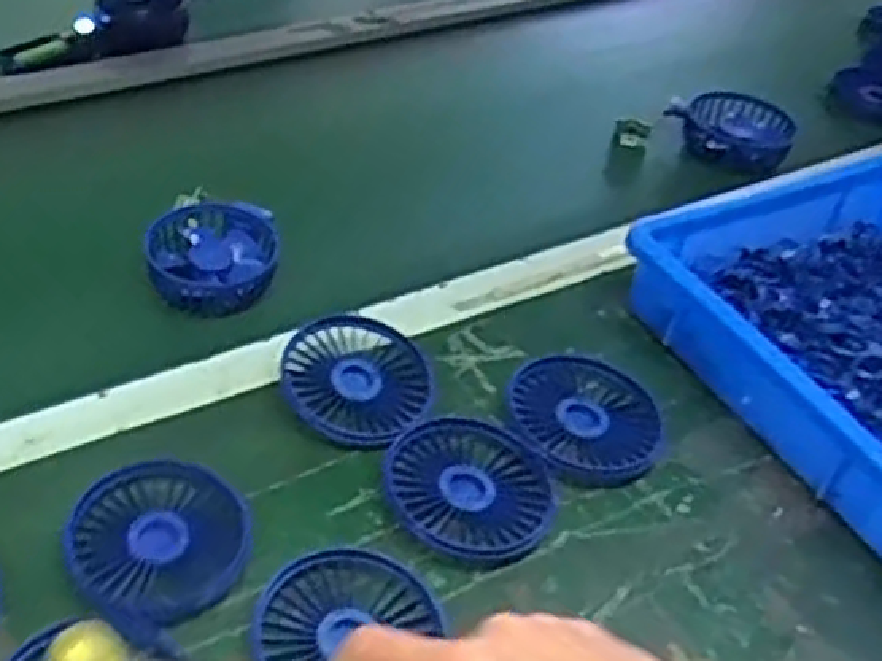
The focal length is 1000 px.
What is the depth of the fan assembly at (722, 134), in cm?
86.1
